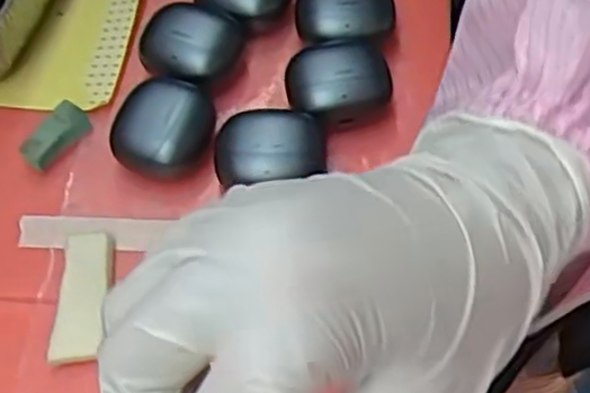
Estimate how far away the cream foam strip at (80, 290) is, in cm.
36.6
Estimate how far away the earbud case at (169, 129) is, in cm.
39.9
